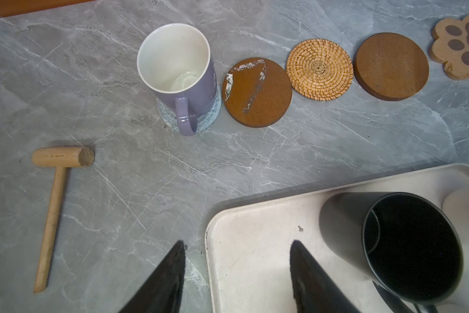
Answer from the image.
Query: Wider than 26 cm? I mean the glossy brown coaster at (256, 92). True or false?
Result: False
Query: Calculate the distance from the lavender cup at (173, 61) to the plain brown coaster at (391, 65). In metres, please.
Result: Around 0.334 m.
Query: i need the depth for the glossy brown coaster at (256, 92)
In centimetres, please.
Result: About 29.0 cm from the camera.
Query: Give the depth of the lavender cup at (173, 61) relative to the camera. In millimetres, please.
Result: I'd say 268 mm.
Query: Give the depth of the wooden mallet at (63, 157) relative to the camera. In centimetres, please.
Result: 26.3 cm from the camera.
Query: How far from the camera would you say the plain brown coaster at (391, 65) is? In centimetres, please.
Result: Approximately 29.1 cm.
